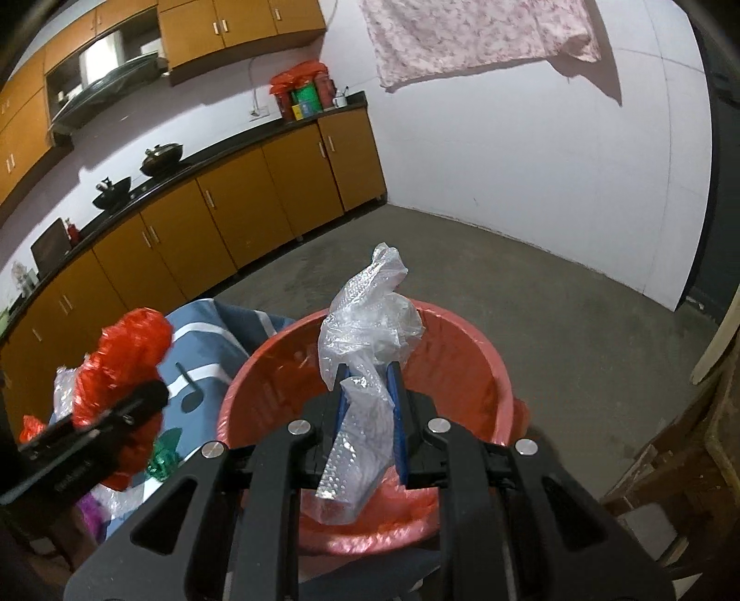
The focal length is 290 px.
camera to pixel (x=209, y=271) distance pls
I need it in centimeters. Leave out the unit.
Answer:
150
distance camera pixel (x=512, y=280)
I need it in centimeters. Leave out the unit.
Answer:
106
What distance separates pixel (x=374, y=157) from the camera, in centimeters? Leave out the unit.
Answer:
178
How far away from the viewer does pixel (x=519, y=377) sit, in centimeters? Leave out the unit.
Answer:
72
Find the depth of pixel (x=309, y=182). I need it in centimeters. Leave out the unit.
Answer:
163
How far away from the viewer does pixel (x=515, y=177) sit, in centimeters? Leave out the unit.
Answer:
107
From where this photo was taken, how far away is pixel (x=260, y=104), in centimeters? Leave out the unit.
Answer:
164
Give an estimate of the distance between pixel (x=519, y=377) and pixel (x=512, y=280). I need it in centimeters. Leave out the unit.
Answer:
47
